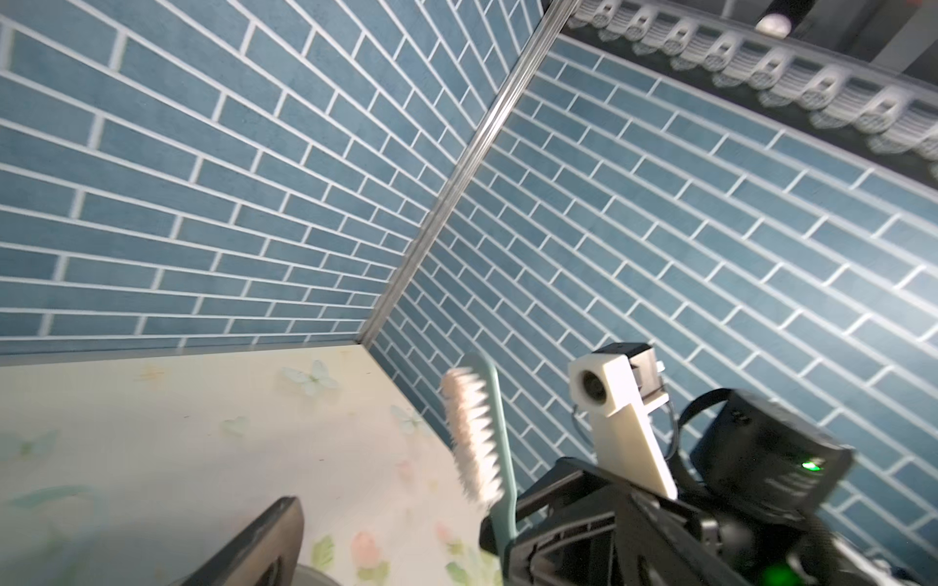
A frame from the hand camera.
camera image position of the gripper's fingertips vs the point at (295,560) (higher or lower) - higher
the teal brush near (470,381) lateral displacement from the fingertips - 0.5cm to the right
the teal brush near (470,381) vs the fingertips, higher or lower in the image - higher
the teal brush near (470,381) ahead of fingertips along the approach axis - 5.9cm
